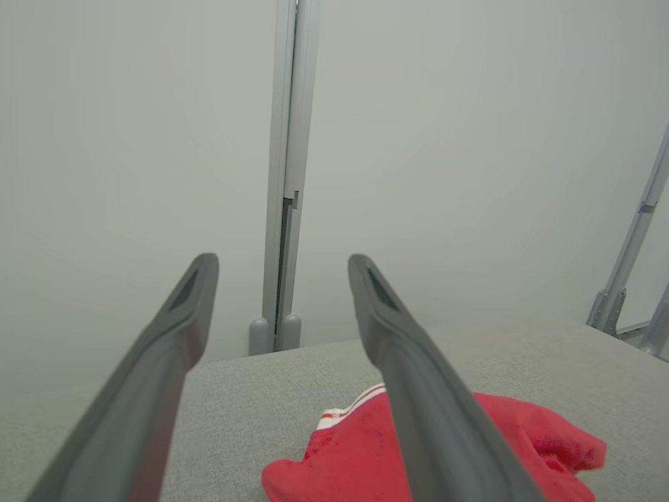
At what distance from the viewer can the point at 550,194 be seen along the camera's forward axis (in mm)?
883

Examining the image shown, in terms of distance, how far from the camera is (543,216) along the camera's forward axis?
0.90 metres

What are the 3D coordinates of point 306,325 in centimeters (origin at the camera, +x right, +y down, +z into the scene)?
(-5.9, 16.1, 72.8)

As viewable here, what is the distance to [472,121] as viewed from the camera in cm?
70.9

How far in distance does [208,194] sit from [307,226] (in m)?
0.19

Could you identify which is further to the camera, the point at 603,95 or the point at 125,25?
the point at 603,95

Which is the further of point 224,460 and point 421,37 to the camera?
point 421,37

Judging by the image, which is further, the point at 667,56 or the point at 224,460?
the point at 667,56

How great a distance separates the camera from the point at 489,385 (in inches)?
15.25

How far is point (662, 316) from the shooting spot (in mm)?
1110

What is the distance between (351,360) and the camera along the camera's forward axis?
409mm

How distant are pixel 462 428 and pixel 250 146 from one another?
21.58 inches

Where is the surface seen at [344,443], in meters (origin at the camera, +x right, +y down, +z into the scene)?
(0.006, 0.122, 0.219)

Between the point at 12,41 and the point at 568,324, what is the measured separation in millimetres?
887

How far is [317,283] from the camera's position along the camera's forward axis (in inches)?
27.51

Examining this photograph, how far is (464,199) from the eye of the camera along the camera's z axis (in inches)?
30.55

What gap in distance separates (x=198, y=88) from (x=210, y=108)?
0.108 feet

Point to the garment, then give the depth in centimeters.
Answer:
(518, 432), 18.1 centimeters
